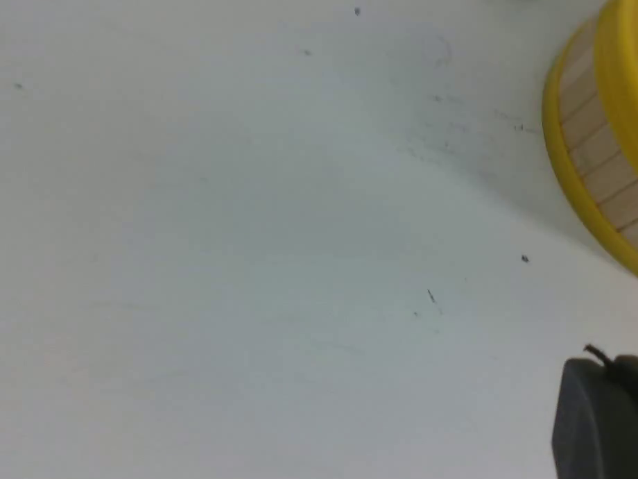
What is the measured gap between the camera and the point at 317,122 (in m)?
0.355

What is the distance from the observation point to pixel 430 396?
1.001 feet

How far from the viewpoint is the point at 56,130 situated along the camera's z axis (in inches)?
12.41

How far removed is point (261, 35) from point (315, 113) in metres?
0.058

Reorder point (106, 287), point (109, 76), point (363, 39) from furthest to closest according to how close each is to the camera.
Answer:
point (363, 39) → point (109, 76) → point (106, 287)

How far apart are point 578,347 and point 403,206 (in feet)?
0.404

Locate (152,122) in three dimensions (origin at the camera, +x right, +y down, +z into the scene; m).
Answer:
(-0.085, -0.060, 0.329)

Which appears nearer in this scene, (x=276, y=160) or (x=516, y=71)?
(x=276, y=160)

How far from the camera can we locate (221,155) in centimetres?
33.1

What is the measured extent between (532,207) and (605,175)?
4.5cm

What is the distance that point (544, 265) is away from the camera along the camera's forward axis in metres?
0.352

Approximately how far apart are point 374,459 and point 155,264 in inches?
5.37

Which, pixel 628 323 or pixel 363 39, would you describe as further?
pixel 363 39

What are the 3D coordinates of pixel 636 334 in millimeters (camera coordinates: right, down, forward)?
(181, 54, 348)

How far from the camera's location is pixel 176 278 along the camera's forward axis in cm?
29.9

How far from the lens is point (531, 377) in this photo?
1.056ft

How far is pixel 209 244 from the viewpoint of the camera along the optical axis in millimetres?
310

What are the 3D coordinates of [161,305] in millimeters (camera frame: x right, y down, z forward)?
(-72, 30, 292)

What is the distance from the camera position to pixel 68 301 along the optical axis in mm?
284

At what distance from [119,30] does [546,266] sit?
0.884 feet

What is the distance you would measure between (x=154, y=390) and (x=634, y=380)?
219mm

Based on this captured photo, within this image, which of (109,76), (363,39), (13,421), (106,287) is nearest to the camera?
(13,421)

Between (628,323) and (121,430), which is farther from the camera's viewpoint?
(628,323)
